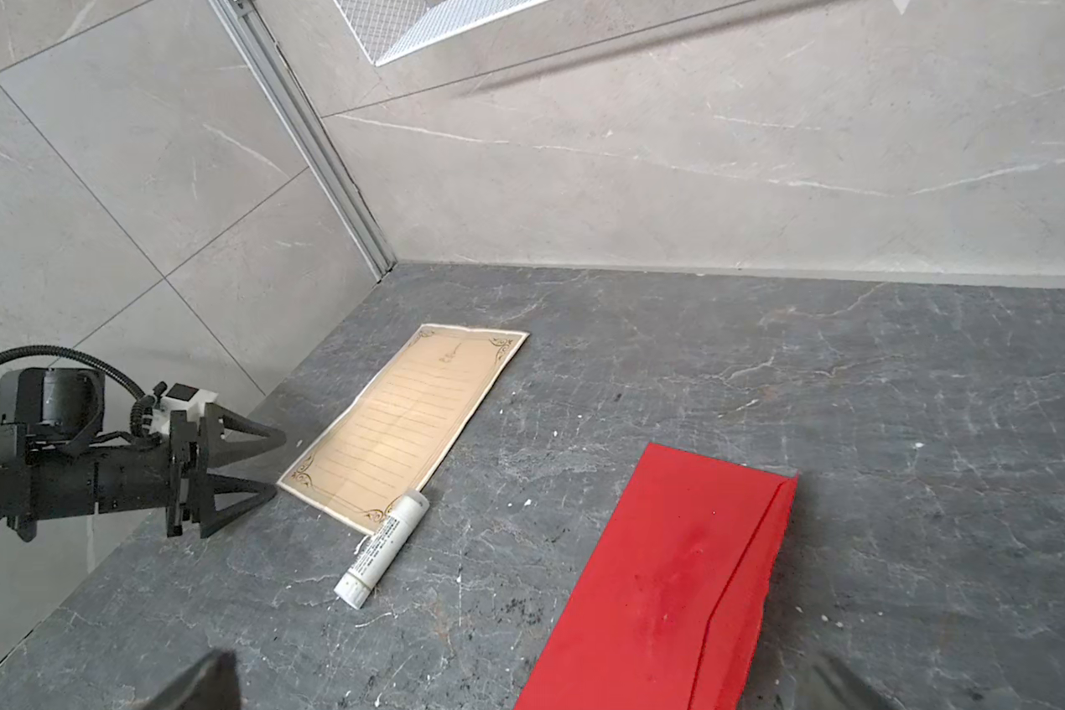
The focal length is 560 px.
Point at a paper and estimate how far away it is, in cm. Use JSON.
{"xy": [374, 456], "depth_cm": 59.3}
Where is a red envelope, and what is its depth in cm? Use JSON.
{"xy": [631, 694], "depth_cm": 33.3}
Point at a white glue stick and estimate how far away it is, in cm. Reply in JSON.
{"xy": [363, 575], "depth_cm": 45.4}
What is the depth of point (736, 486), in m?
0.40
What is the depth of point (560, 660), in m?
0.36
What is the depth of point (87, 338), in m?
0.70
